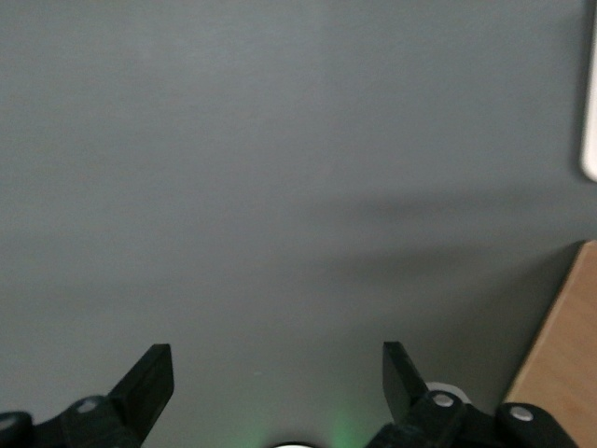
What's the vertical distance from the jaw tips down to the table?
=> 33.0 centimetres
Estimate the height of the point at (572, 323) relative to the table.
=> 5.3 centimetres
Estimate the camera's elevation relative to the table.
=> 46.8 centimetres
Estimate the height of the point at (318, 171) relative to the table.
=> 0.0 centimetres
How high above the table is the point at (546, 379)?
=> 6.5 centimetres
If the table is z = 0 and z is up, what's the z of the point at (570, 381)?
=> 9.2 centimetres
